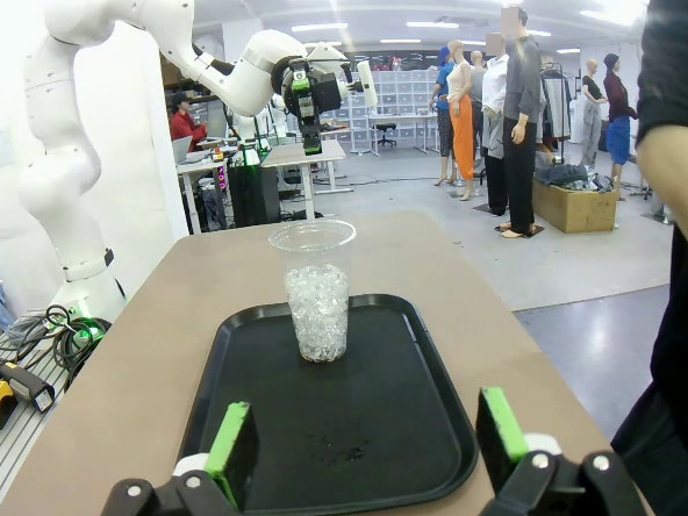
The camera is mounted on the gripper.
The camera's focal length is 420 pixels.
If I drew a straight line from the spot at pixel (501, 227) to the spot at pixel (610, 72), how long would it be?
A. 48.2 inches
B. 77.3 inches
B. 77.3 inches

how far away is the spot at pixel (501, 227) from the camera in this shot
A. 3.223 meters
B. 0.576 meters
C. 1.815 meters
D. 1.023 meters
A. 3.223 meters

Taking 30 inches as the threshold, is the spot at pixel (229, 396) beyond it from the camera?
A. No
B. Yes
A. No

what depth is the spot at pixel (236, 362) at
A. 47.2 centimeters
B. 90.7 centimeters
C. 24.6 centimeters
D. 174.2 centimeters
A. 47.2 centimeters

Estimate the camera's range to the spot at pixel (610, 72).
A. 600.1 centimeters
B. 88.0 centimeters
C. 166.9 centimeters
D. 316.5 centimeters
D. 316.5 centimeters

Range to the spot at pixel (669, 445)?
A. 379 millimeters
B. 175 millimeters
A. 379 millimeters

